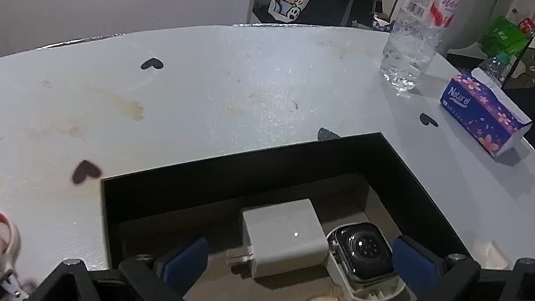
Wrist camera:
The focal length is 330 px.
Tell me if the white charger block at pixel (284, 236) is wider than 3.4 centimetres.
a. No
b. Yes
b. Yes
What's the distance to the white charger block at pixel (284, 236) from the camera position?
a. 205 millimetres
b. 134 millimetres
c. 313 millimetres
a. 205 millimetres
